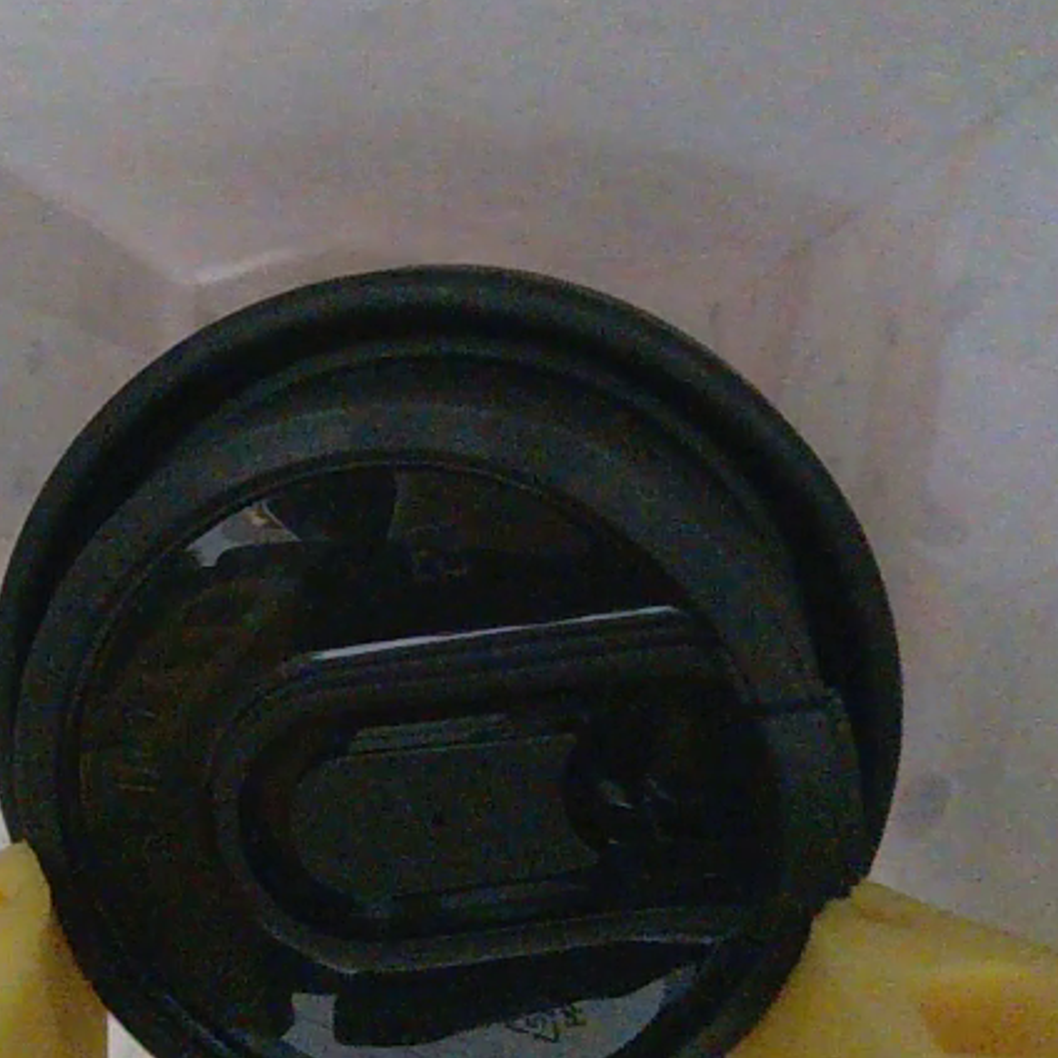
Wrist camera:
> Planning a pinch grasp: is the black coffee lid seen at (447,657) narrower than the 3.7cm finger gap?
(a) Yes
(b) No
b
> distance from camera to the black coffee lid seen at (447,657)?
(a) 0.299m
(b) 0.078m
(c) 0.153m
b
